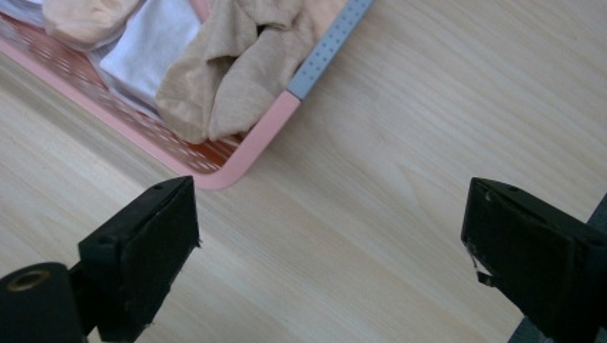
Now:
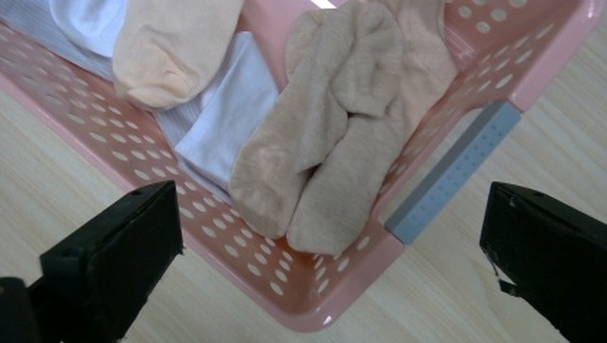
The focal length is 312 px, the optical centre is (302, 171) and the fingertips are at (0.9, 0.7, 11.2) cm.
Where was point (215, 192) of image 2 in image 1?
[147, 113]
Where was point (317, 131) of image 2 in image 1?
[223, 28]
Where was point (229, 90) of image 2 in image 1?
[151, 16]
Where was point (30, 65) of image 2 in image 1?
out of view
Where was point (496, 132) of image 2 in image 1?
[358, 4]
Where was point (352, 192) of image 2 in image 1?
[260, 78]
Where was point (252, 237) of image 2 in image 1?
[180, 143]
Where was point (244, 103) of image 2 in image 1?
[167, 31]
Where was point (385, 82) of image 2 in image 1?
out of view
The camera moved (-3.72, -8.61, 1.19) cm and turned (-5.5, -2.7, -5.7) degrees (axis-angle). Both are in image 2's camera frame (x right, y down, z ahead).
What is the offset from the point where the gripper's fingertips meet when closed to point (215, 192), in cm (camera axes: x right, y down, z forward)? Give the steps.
Same point in image 1: (147, 113)
Lens distortion: small
Corrected for the turn = (147, 113) rotated by (5.5, 2.7, 5.7) degrees = (169, 68)
Shift in y = 68 − 192 = -124 px
Pixels from centre = 68 − 171 = -103 px
Depth = (focal length × move down − pixels from centre × move ahead) ÷ shift = (312 × (-8.61) − (-103) × 1.19) ÷ (-124) = (-2686.32 − (-122.57)) ÷ (-124) = -2563.75 ÷ (-124) = 20.7 cm
Right of the camera = (x − centre x) × depth ÷ focal length = (215 − 302) × 20.7 ÷ 312 = -5.8 cm
Down from the camera = (y − centre y) × depth ÷ focal length = (192 − 171) × 20.7 ÷ 312 = 1.4 cm
From the fingertips = (right, down, depth) − fingertips = (-5.8, 1.4, 20.7) − (0.9, 0.7, 11.2) = (-6.7, 0.7, 9.5) cm
Would closing now pinch that exact spot? no
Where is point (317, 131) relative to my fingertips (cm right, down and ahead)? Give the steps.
Same point in image 1: (223, 28)
Lens distortion: small
Corrected for the turn = (223, 28) rotated by (5.5, 2.7, 5.7) degrees = (251, -15)
Shift in y = -15 − 131 = -146 px
Pixels from centre = -15 − 171 = -186 px
Depth = (focal length × move down − pixels from centre × move ahead) ÷ shift = (312 × (-8.61) − (-186) × 1.19) ÷ (-146) = (-2686.32 − (-221.34)) ÷ (-146) = -2464.98 ÷ (-146) = 16.9 cm
Right of the camera = (x − centre x) × depth ÷ focal length = (317 − 302) × 16.9 ÷ 312 = 0.8 cm
Down from the camera = (y − centre y) × depth ÷ focal length = (131 − 171) × 16.9 ÷ 312 = -2.2 cm
From the fingertips = (right, down, depth) − fingertips = (0.8, -2.2, 16.9) − (0.9, 0.7, 11.2) = (-0.1, -2.9, 5.7) cm
Would closing now pinch that exact spot? no
